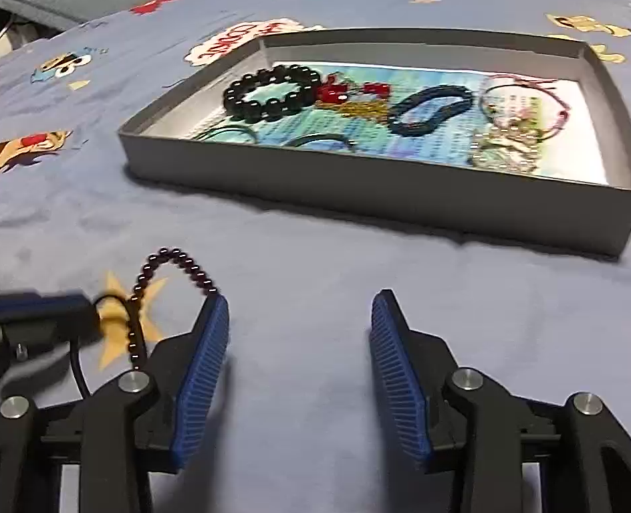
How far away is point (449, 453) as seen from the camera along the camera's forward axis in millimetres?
68

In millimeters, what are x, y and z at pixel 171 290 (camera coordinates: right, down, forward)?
(-63, 16, 173)

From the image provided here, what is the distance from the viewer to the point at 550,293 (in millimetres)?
138

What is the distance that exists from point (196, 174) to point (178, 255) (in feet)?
0.187

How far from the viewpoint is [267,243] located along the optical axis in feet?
0.610

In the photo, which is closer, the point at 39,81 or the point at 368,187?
the point at 368,187

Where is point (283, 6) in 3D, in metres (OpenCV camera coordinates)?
(-0.045, -0.373, 0.535)

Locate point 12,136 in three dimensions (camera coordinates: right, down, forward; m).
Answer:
(-0.329, -0.120, 0.343)

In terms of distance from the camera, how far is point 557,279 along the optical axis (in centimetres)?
14.2

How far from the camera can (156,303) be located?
0.170m

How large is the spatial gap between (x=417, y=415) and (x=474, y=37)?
29.6 cm

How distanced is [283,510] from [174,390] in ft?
0.182

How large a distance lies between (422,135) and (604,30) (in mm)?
392

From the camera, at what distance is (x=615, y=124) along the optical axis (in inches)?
6.85

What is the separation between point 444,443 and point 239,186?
173 millimetres

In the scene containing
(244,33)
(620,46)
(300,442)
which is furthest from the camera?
(244,33)

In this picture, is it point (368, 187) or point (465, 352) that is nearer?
point (465, 352)

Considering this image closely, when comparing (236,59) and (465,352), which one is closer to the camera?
(465,352)

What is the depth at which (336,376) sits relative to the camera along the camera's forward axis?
13.4cm

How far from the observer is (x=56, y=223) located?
0.214 m

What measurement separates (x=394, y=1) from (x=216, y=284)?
52.5 centimetres

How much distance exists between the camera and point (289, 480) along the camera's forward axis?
4.41 inches

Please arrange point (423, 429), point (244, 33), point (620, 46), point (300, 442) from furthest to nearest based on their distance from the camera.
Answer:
point (244, 33)
point (620, 46)
point (300, 442)
point (423, 429)
